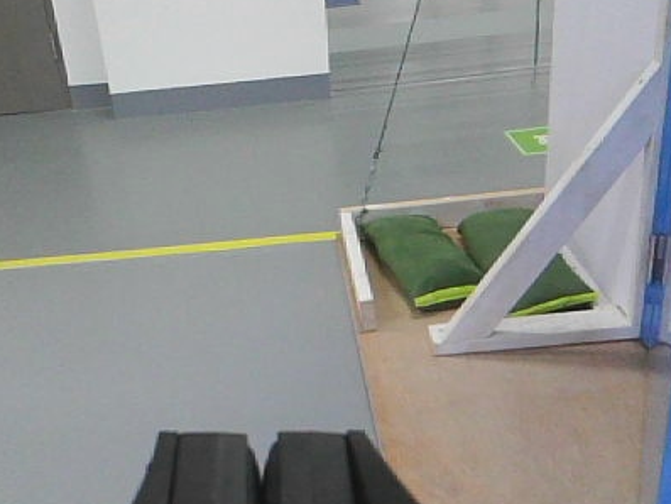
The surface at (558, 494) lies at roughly 138cm from the camera.
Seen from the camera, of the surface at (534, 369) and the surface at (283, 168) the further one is the surface at (283, 168).
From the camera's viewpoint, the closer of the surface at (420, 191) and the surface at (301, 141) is the surface at (420, 191).
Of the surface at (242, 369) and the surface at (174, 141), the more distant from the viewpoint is the surface at (174, 141).
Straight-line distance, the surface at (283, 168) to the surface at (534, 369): 144cm.
